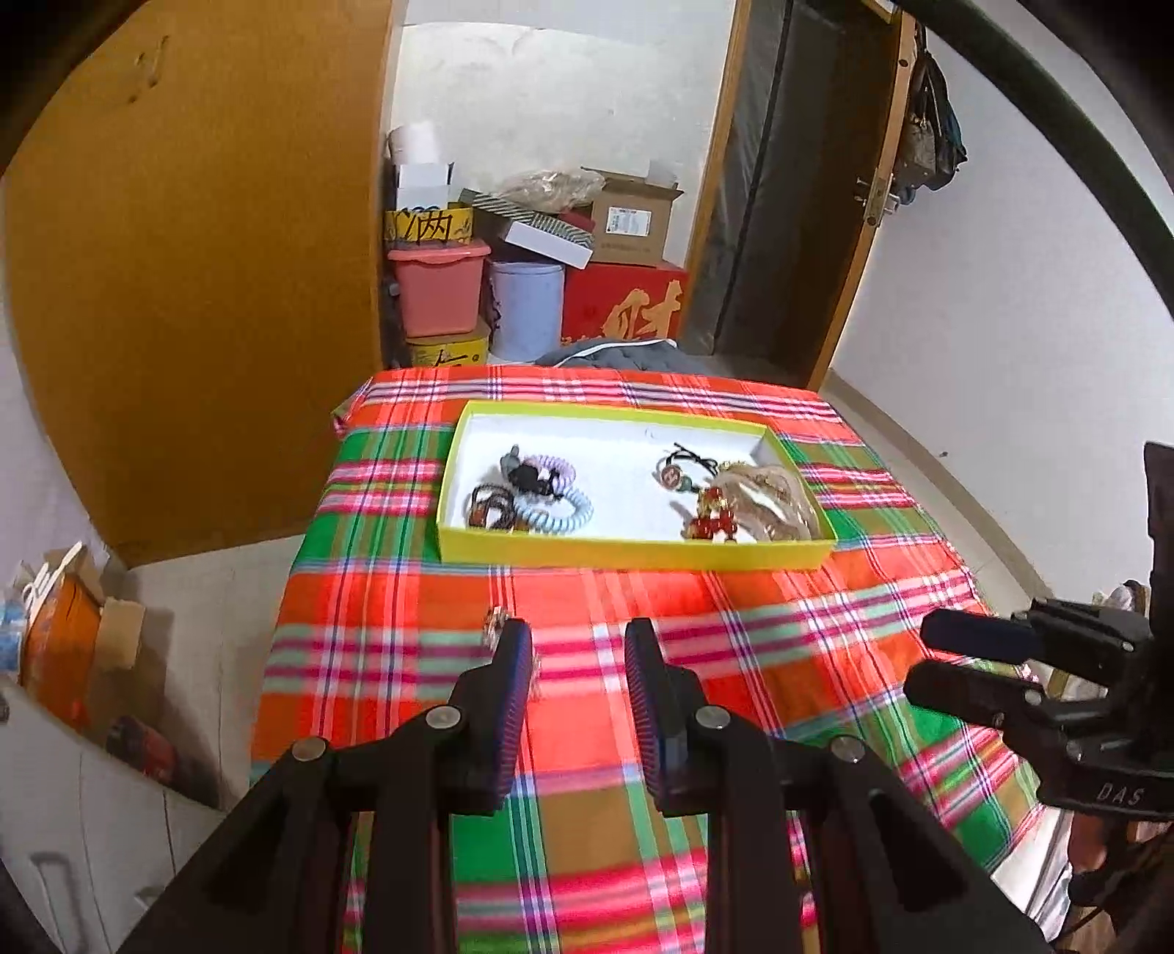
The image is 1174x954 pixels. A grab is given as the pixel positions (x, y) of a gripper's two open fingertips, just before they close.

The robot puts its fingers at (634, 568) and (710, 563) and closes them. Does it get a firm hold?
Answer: No

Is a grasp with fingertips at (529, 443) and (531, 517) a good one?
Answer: No

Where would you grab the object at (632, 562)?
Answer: [[671, 599], [675, 536]]

